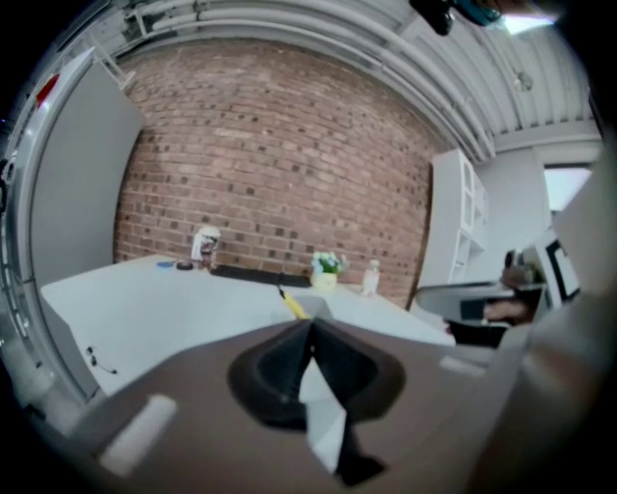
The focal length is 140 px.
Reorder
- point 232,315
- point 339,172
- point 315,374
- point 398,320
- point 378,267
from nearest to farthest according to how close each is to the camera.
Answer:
point 315,374, point 232,315, point 398,320, point 339,172, point 378,267

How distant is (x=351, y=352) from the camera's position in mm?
63

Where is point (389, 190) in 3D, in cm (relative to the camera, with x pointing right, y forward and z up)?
(54.0, 86.8, 38.4)

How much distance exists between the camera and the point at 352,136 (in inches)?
29.64

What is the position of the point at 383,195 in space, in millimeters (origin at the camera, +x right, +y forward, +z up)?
(478, 856, 340)

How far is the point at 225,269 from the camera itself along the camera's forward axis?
0.571 m

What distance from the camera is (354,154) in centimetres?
77.0

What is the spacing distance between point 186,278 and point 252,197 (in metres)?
0.450

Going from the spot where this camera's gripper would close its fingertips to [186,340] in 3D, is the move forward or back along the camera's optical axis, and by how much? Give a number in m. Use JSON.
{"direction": "forward", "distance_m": 0.081}

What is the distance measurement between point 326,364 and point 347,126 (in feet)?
3.555

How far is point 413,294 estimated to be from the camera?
41.85 inches

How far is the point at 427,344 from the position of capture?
0.149 ft

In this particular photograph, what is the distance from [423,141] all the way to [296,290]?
163.4 cm

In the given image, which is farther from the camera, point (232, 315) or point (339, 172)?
point (339, 172)

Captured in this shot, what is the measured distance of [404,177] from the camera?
897 millimetres

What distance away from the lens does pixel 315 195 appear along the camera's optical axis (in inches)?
28.95

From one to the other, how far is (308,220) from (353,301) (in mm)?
443

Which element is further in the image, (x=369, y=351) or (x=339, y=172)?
(x=339, y=172)

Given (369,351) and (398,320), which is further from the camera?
(398,320)

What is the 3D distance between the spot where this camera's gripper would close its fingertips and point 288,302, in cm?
15.9

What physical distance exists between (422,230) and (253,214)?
1.244 m

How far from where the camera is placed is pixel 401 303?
3.376 feet

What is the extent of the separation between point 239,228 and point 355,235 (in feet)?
2.058

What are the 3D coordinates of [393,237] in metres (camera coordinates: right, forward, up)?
(0.579, 0.917, 0.067)

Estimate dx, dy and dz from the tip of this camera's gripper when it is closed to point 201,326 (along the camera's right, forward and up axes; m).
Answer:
(-0.233, 0.131, -0.112)

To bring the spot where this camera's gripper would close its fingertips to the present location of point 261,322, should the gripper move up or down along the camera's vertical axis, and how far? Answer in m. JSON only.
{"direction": "down", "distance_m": 0.128}

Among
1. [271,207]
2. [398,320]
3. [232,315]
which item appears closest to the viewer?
[232,315]
